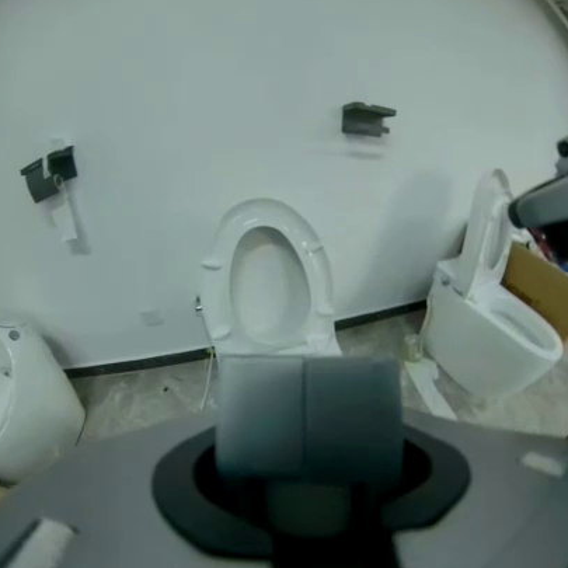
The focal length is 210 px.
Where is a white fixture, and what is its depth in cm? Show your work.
Position in the image: (265, 269)
Opposite edges: (202, 276), (330, 276)
Size in pixels = 330 - 202 = 128 px
True size ≈ 31.6 cm
Distance from the camera = focal length × true size / size in pixels = 210 × 31.6 / 128 = 51.8 cm
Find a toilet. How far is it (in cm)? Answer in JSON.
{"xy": [490, 341], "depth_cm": 69.4}
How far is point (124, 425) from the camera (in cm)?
73.0
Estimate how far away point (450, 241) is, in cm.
107.8
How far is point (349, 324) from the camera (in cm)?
121.0
